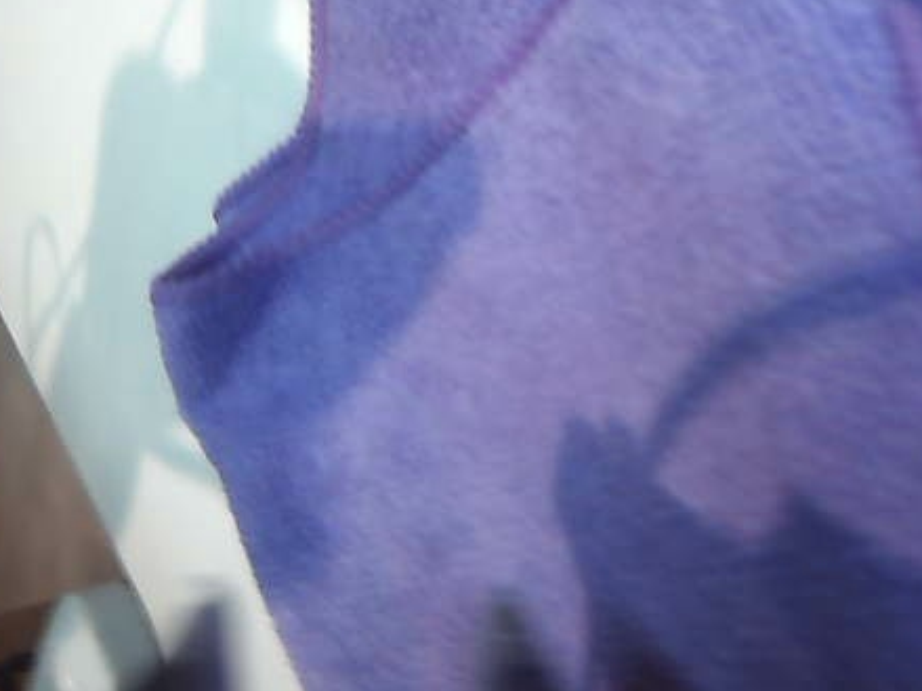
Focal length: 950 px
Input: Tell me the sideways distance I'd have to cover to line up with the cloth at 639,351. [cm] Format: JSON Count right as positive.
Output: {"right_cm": 3.4}
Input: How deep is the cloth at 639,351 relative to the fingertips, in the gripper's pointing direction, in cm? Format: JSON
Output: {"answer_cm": 4.1}
